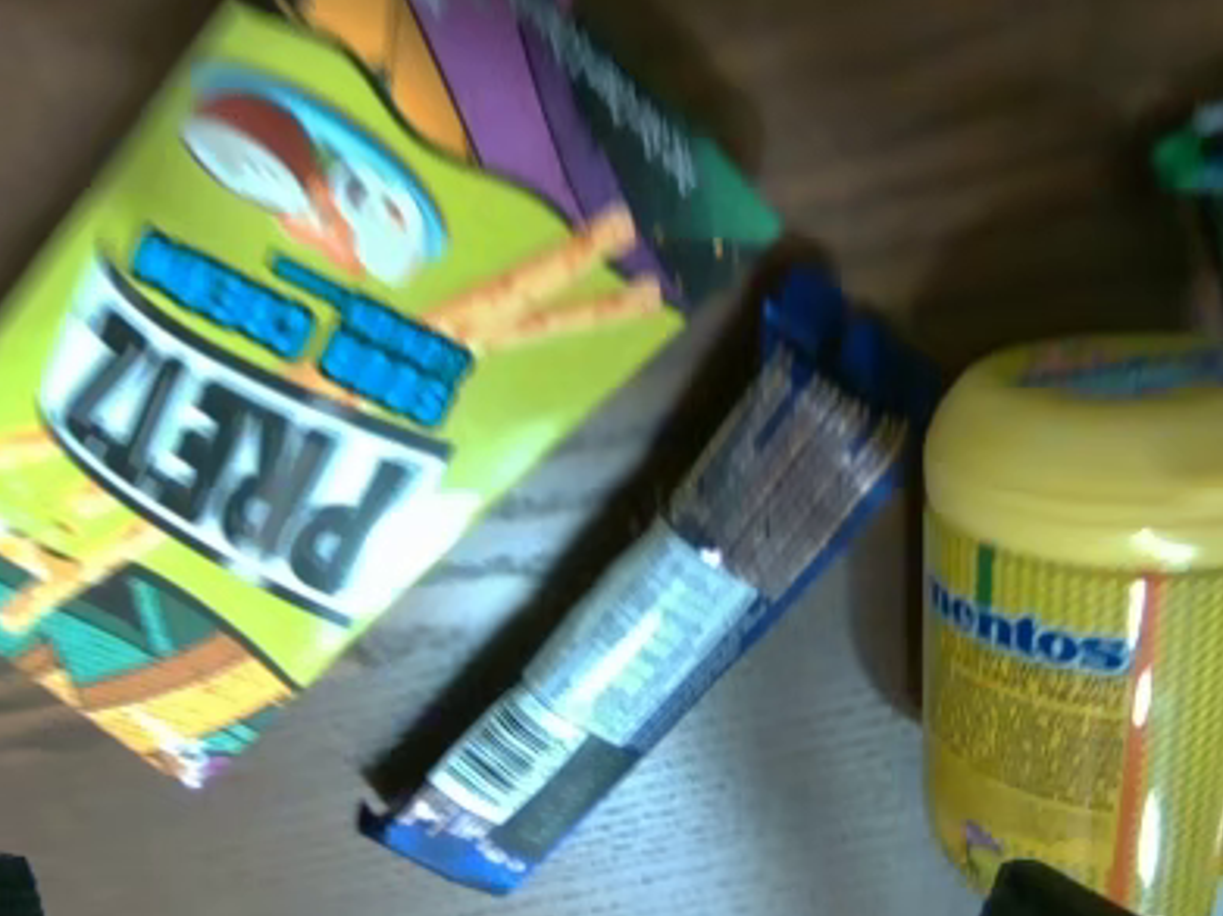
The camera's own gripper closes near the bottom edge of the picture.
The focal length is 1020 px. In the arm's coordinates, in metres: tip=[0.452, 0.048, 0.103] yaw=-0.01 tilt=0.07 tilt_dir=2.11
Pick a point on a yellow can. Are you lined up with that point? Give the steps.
Yellow can: at (1140, 458)
Going straight down, the gripper lands at: (515, 503)
Offset right in the picture ≈ 0.086 m
Offset up in the picture ≈ 0.028 m
Picture right, in the arm's axes = (cos(yaw), sin(yaw)) = (cos(-0.01), sin(-0.01)) = (1.000, -0.010)
Picture up, in the arm's axes = (-sin(yaw), cos(yaw)) = (0.010, 1.000)
Move = offset right · picture right + offset up · picture up = 0.086 · (1.000, -0.010) + 0.028 · (0.010, 1.000) = (0.086, 0.027) m
New position = tip + move = (0.452, 0.048) + (0.086, 0.027) = (0.538, 0.075) m
Length of the move = √(0.086² + 0.027²) = 0.090 m
Lined up (within 0.02 m)? 0.090 ≥ 0.02, so no
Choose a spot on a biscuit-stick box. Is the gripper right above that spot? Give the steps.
Biscuit-stick box: at (405, 226)
Going straight down, the gripper lands at: (515, 503)
Offset right in the picture ≈ -0.017 m
Offset up in the picture ≈ 0.054 m
Picture right, in the arm's axes = (cos(yaw), sin(yaw)) = (cos(-0.01), sin(-0.01)) = (1.000, -0.010)
Picture up, in the arm's axes = (-sin(yaw), cos(yaw)) = (0.010, 1.000)
Move = offset right · picture right + offset up · picture up = -0.017 · (1.000, -0.010) + 0.054 · (0.010, 1.000) = (-0.016, 0.054) m
New position = tip + move = (0.452, 0.048) + (-0.016, 0.054) = (0.436, 0.102) m
Length of the move = √((-0.016)² + 0.054²) = 0.056 m
Lined up (within 0.02 m)? 0.056 ≥ 0.02, so no
